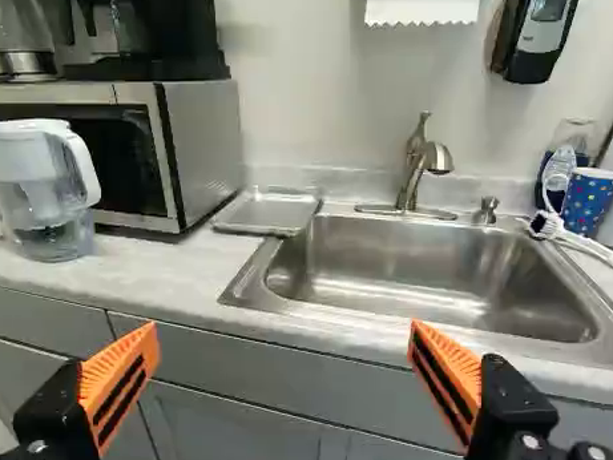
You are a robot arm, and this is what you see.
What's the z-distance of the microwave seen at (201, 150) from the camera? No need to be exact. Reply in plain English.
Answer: Approximately 72 cm.
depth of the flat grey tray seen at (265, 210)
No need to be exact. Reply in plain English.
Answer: I'd say 83 cm.
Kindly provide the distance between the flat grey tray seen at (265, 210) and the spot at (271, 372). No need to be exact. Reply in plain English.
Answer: 44 cm or so.
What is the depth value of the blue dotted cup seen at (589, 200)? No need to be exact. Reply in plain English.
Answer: Roughly 71 cm from the viewpoint.
